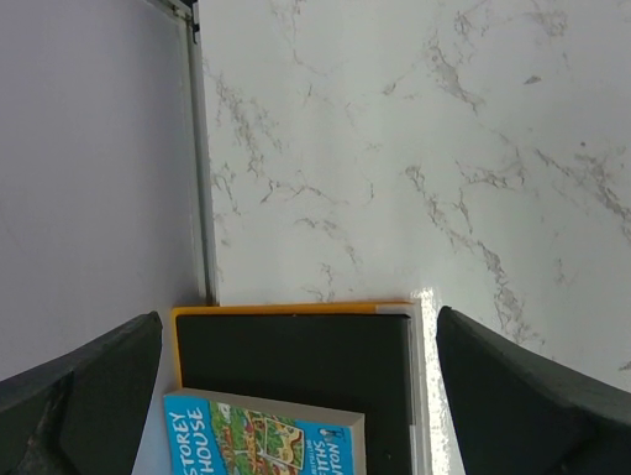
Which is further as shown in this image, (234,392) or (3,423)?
(234,392)

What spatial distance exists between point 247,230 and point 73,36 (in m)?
0.216

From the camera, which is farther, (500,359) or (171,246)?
(171,246)

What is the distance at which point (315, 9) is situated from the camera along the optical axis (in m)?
0.438

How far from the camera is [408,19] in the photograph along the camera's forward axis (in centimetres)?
41.3

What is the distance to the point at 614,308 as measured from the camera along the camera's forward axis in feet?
1.195

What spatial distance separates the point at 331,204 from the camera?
0.434 metres

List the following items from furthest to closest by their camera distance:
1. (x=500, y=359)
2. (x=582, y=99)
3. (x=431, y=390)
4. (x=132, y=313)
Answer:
(x=132, y=313) → (x=431, y=390) → (x=582, y=99) → (x=500, y=359)

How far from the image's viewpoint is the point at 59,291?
14.16 inches

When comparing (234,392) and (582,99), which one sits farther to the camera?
(234,392)

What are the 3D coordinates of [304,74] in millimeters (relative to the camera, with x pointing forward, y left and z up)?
(442, 10, 146)

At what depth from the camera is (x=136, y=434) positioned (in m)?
0.124

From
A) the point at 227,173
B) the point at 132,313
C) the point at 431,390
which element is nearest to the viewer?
the point at 431,390

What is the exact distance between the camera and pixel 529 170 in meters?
0.383

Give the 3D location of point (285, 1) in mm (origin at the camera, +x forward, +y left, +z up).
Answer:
(447, 27, 214)

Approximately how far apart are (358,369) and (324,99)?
0.236 meters

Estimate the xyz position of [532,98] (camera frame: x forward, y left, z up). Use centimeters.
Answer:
(38.2, -16.8, 10.7)

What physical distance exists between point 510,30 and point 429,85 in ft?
0.237

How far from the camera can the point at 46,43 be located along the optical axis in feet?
1.197

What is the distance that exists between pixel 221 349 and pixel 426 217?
22.8cm

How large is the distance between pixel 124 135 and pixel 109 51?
74 mm

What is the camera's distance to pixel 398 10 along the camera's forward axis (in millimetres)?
415
